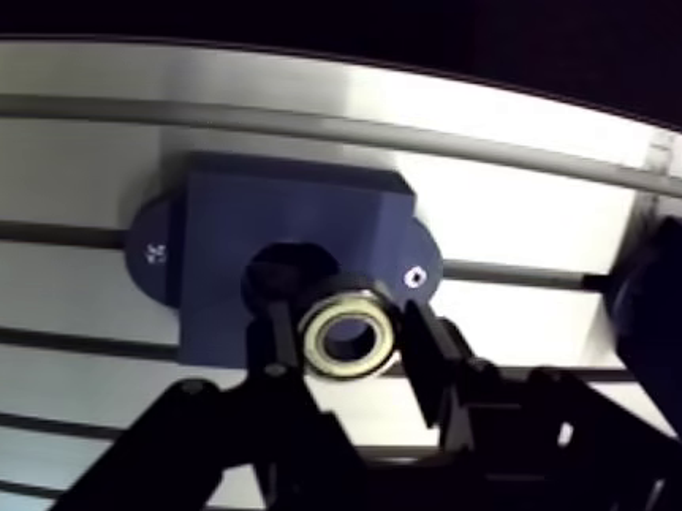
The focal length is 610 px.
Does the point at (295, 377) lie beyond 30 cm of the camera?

no

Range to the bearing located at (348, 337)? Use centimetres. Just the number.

18.9

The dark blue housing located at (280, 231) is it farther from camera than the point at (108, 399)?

no

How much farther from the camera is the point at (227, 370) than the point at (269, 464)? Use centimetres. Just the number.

13.3

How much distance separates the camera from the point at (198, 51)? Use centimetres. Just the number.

19.2

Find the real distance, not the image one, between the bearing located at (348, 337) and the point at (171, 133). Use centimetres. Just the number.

9.3

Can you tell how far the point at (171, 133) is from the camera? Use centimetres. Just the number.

20.4

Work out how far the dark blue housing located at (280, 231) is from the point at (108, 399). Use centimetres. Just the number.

11.9

